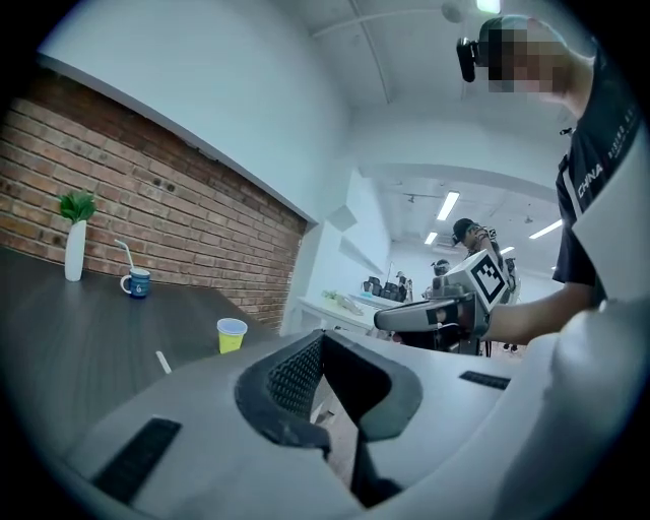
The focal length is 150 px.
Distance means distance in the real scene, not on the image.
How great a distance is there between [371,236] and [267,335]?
2.925 metres

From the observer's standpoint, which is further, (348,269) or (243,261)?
(348,269)

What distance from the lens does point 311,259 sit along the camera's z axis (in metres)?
1.360

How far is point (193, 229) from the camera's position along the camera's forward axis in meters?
0.645

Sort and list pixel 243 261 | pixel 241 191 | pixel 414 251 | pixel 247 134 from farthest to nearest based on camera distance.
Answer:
pixel 414 251 > pixel 243 261 > pixel 241 191 > pixel 247 134

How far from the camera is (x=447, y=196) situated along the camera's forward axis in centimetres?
240.6

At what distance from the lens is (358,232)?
7.682 ft

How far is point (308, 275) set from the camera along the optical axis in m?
1.339

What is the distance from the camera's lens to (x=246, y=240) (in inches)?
37.06

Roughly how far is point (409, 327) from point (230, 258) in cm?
98.0

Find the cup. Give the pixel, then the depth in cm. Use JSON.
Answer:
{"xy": [232, 335], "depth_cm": 31.6}

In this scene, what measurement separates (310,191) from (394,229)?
4481 mm

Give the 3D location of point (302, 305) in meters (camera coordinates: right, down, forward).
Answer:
(-0.168, 0.376, 1.145)

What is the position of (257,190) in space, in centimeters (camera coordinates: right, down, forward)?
(-44.7, -44.7, 94.1)

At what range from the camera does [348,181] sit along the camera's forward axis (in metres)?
1.340

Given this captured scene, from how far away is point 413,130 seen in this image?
3.984 ft

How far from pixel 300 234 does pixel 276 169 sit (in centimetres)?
64.5

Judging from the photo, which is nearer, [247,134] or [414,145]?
[247,134]

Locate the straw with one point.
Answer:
(163, 362)
